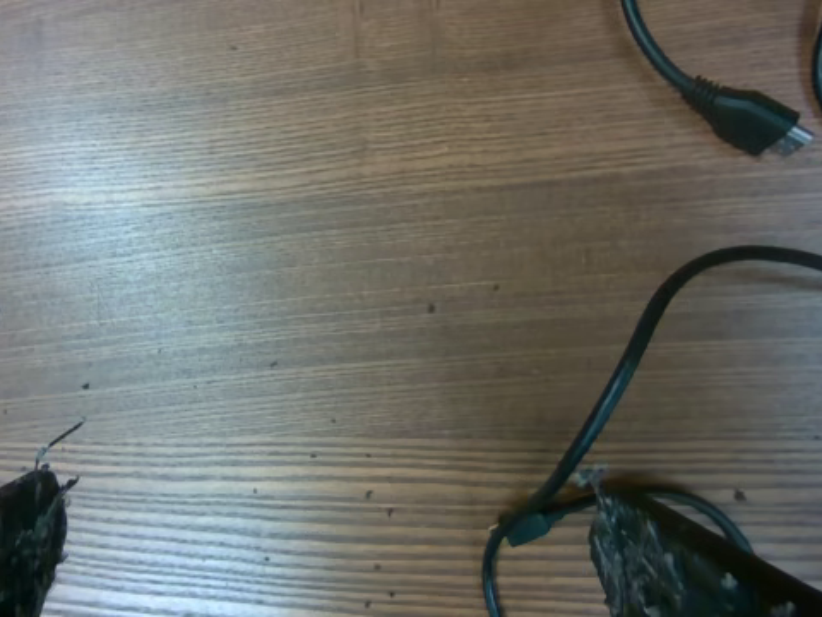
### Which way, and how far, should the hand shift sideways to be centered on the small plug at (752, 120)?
18.3 cm right

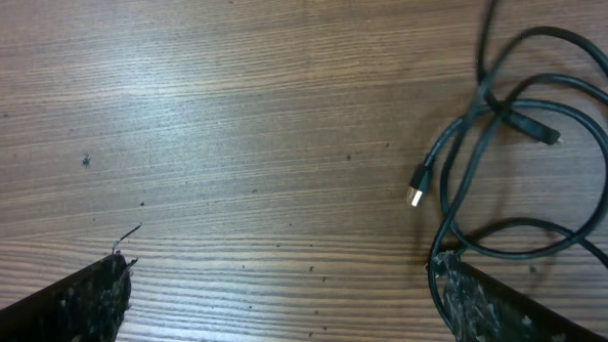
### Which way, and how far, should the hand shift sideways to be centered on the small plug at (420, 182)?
9.9 cm right

